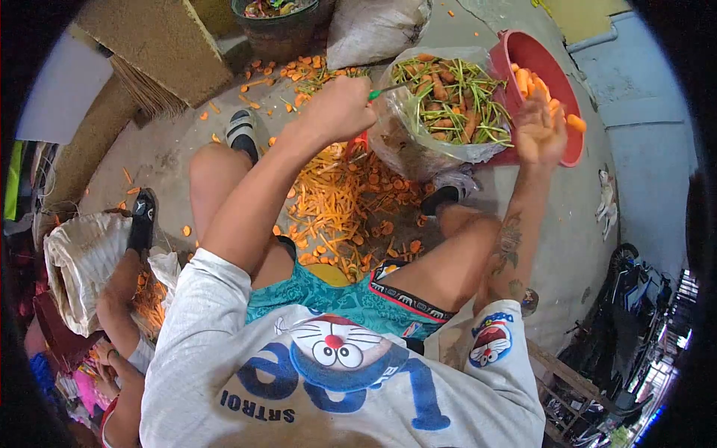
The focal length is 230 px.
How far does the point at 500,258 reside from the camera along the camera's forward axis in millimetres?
319

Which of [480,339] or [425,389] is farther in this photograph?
[480,339]

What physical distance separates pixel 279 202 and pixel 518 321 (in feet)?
1.261

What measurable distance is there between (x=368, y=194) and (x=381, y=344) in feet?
2.105

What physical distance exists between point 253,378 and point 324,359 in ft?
0.315

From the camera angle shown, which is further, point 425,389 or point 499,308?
point 499,308

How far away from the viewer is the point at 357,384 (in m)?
0.219

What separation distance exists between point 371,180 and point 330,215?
0.650 ft

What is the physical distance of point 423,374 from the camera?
0.734ft

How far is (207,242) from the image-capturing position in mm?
255

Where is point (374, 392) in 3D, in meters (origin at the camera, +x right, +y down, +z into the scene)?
(0.022, 0.187, 0.211)

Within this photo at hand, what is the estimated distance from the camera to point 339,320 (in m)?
0.300

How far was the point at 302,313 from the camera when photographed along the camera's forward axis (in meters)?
0.379

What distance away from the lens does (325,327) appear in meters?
0.282

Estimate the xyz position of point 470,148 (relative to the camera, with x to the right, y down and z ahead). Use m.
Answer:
(0.260, -0.180, 0.451)

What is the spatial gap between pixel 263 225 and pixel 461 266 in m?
0.349

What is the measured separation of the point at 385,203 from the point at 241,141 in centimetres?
56.7

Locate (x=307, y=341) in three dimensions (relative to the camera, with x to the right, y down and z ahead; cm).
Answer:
(-5.8, 13.9, 25.1)

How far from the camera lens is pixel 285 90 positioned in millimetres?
744

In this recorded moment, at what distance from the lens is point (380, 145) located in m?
0.637
